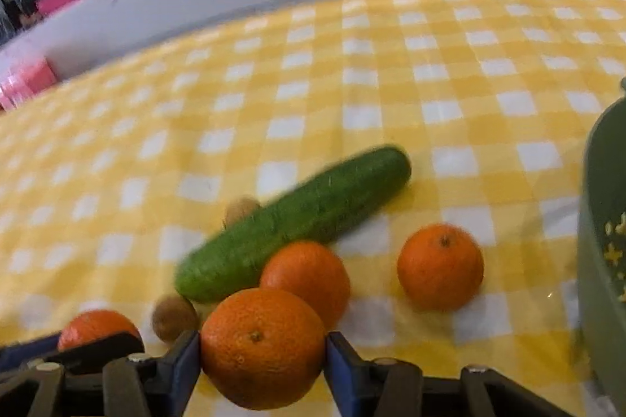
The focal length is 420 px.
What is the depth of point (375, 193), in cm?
23.7
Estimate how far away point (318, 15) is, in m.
0.443
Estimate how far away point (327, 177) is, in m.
0.238
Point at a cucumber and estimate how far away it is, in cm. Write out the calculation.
Pixel: (343, 195)
Edge pixels: (179, 292), (408, 159)
Size in pixels = √((408 - 179)² + (292 - 159)²) = 265 px
True size ≈ 15.7 cm
Distance from the camera = focal length · true size / size in pixels = 420 · 15.7 / 265 = 24.9 cm
